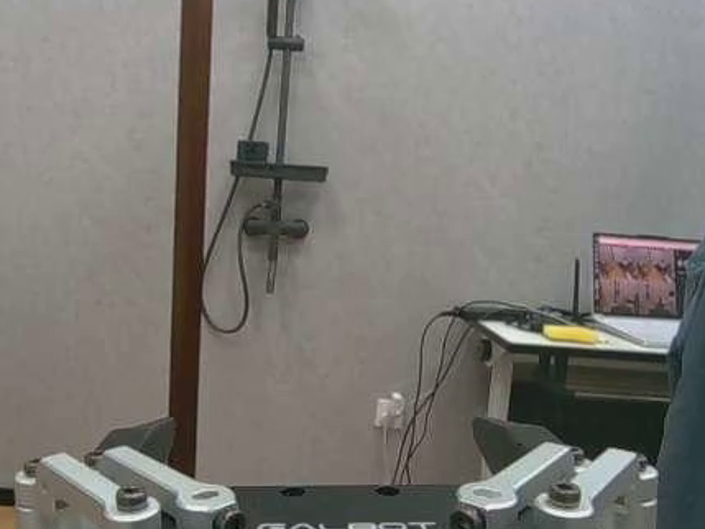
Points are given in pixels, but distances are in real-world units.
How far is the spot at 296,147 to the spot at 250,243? Roughly 321 millimeters.
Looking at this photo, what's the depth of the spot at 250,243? Roughly 1939 millimeters.
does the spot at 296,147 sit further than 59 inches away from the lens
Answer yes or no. Yes.
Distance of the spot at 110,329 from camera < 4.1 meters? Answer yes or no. Yes.
